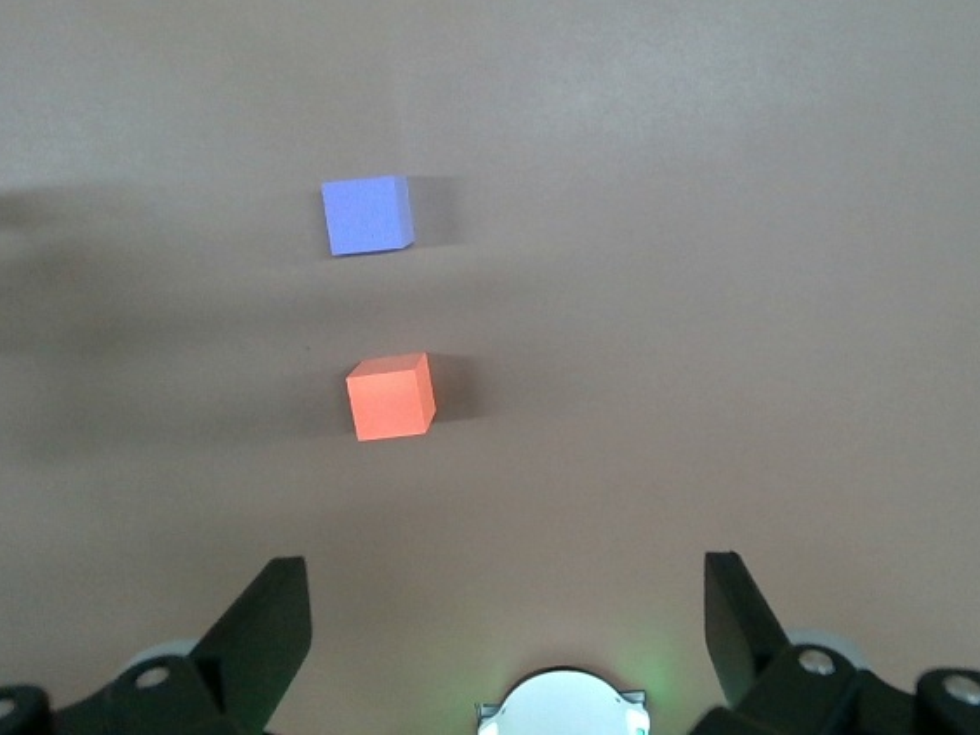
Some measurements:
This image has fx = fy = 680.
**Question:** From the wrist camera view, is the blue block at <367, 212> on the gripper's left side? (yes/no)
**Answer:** Yes.

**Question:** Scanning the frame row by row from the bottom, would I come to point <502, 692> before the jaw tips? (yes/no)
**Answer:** Yes.

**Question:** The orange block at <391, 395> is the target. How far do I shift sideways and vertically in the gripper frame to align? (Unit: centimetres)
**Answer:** It's 12.5 centimetres to the left and 5.4 centimetres down.

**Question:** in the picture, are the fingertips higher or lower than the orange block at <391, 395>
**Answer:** The fingertips are lower in the picture.

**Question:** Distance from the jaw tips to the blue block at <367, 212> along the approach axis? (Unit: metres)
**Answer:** 0.404 metres forward.

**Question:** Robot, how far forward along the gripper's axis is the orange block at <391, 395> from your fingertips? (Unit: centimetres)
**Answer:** About 42.2 centimetres, forward only.

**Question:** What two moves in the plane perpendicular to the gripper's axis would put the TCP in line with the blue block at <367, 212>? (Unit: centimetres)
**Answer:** The in-plane displacement from the gripper axis to the blue block at <367, 212> amounts to 13.7 centimetres to the left and 10.3 centimetres up.

